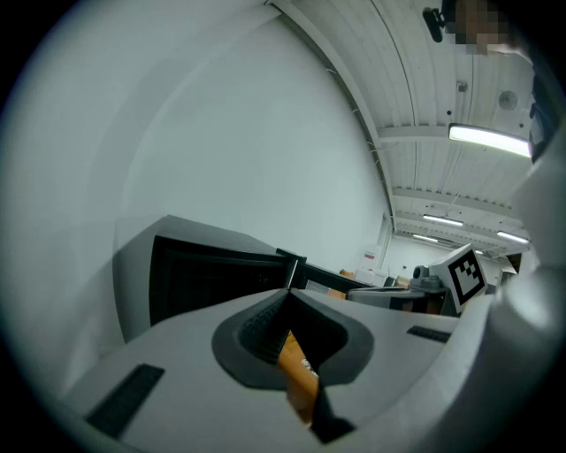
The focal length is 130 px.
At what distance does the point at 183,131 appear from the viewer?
1.252 ft

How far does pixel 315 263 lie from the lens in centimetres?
118.1

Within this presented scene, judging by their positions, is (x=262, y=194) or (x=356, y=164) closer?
(x=262, y=194)

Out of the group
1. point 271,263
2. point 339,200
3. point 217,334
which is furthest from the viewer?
point 339,200

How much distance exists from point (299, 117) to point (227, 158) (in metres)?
0.598

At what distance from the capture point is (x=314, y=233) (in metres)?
1.084

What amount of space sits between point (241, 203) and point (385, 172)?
2.745 m

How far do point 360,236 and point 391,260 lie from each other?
182.23 inches

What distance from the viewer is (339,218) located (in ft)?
4.394

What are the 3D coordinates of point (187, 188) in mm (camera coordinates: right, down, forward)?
(-389, -144, 451)

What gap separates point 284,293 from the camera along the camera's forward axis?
0.099 meters

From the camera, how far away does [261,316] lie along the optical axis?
6.9 cm

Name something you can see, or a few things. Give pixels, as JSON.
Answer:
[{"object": "fridge", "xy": [213, 275]}]

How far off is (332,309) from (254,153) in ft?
2.328

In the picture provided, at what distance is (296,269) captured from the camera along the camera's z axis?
390mm

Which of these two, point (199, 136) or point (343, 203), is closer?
point (199, 136)

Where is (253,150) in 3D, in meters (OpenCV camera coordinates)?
(-0.165, -0.369, 0.612)

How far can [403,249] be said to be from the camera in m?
4.575
